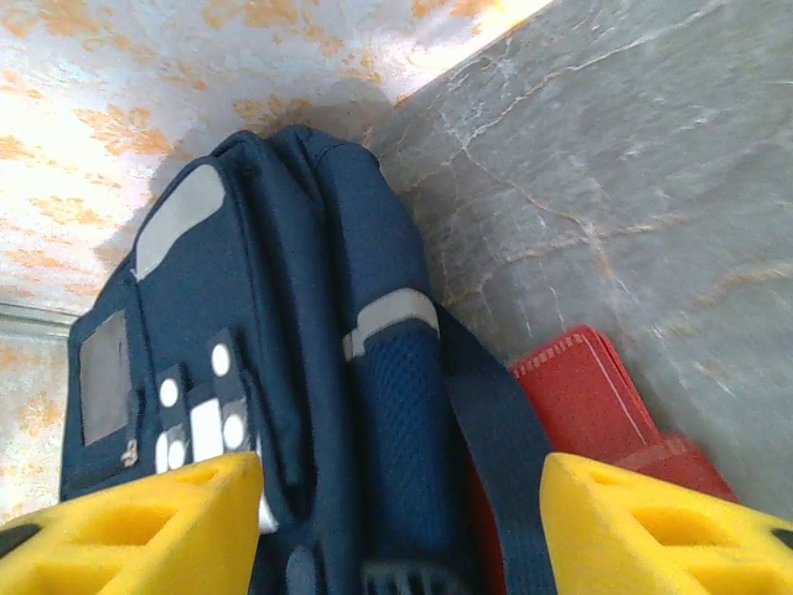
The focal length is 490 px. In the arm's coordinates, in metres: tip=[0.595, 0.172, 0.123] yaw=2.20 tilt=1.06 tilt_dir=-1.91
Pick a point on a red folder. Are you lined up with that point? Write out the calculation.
Red folder: at (582, 397)
Going straight down, the gripper lands at: (605, 472)
Error right in the image ≈ 0.001 m
Error up in the image ≈ 0.022 m
Image right, in the arm's axes = (cos(yaw), sin(yaw)) = (cos(2.20), sin(2.20)) = (-0.589, 0.808)
Image up, in the arm's axes = (-sin(yaw), cos(yaw)) = (-0.808, -0.589)
Move = error right × image right + error up × image up = 0.001 × (-0.589, 0.808) + 0.022 × (-0.808, -0.589) = (-0.018, -0.012) m
New position = tip + move = (0.595, 0.172) + (-0.018, -0.012) = (0.577, 0.160) m
Length of the move = √((-0.018)² + (-0.012)²) = 0.022 m
Lined up (within 0.02 m)? 0.022 ≥ 0.02, so no
